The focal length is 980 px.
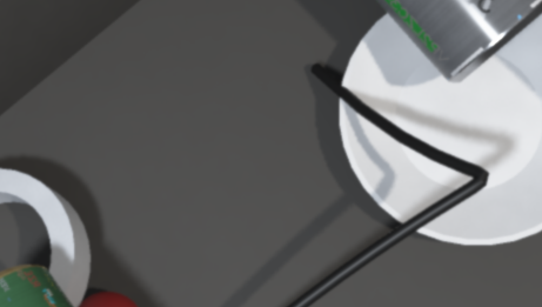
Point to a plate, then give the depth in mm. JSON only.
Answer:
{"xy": [484, 121], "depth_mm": 558}

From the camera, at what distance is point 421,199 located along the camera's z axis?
544mm

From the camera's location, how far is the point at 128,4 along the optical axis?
0.577m

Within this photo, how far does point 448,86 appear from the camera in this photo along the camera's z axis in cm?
56.3

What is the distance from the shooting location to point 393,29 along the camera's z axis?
555mm

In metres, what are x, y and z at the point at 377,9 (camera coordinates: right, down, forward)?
(0.062, -0.084, 0.577)

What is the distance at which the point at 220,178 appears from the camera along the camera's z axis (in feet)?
1.848

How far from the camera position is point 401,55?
561 millimetres

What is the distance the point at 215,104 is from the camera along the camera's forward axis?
0.571 metres

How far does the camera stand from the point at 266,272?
0.552 m
